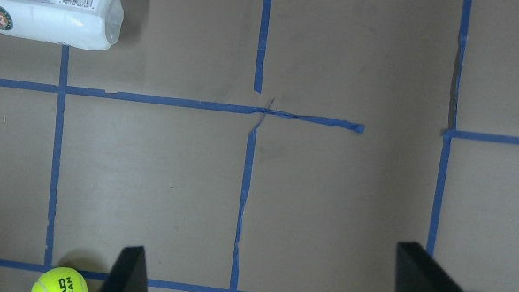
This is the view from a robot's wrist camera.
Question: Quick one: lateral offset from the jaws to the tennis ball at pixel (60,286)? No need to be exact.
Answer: 9 inches left, more or less.

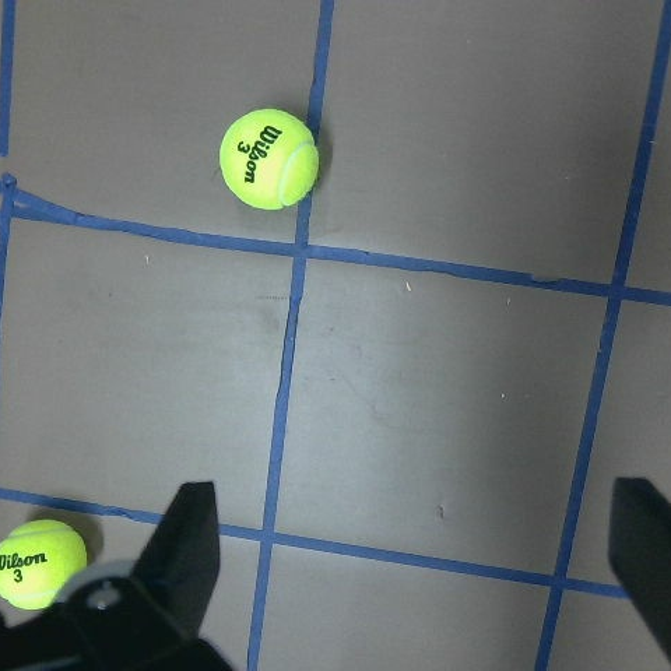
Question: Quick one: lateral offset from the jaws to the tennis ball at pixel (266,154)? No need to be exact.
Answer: 3 inches left, more or less.

